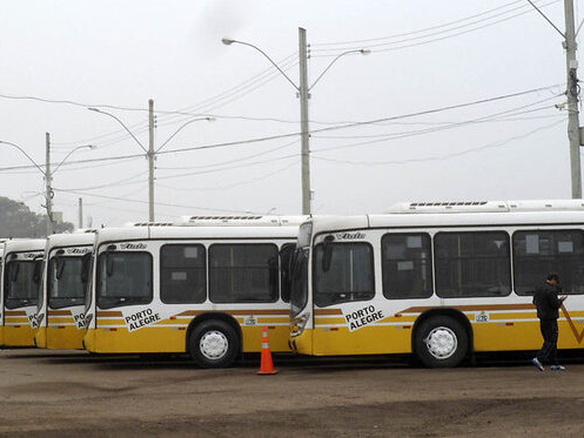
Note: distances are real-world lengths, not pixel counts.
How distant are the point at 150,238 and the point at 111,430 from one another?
10.2 m

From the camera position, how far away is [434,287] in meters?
21.6

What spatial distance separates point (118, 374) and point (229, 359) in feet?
6.68

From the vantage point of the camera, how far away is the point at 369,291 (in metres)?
21.4

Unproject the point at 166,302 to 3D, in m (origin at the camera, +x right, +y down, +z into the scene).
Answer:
(-2.28, 1.52, 23.04)

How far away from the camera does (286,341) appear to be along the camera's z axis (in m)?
23.4

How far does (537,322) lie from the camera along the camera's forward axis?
2169cm

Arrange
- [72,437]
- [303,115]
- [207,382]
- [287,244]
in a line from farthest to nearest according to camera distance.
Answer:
[303,115] > [287,244] > [207,382] > [72,437]

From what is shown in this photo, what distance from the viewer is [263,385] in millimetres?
18841

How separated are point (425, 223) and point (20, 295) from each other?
11955 mm

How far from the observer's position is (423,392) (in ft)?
55.5

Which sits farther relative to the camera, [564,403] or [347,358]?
[347,358]

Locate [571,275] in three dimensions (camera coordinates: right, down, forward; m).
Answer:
(4.83, 0.97, 21.96)

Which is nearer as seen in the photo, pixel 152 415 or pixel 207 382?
pixel 152 415

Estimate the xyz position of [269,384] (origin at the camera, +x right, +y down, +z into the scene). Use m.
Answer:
(-0.34, 2.49, 19.04)

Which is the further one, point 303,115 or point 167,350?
point 303,115

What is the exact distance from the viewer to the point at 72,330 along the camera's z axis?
25917 mm

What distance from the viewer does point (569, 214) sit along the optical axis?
22150mm

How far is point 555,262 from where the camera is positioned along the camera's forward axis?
22.0 m

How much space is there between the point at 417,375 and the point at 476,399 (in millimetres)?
4443

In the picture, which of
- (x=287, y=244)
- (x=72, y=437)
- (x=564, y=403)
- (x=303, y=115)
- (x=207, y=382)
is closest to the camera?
(x=72, y=437)

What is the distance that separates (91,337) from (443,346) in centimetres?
637

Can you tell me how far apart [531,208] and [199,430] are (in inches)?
428
